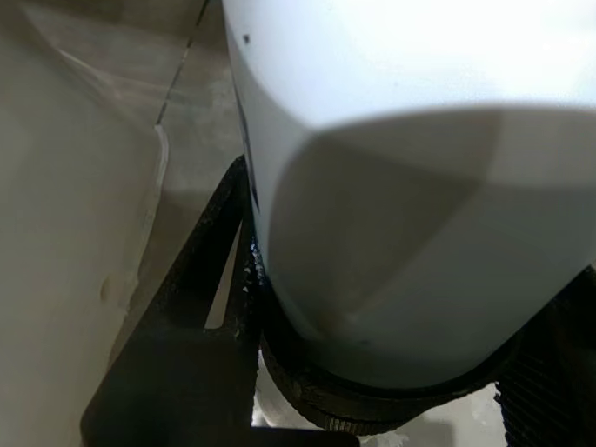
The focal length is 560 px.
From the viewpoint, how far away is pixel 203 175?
43.8 centimetres

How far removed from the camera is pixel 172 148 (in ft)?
1.46

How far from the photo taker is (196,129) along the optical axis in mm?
455

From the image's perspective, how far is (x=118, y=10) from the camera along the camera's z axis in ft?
1.62

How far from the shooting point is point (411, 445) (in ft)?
1.22

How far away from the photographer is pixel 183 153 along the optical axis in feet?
1.46

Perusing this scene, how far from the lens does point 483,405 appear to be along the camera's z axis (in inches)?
15.33
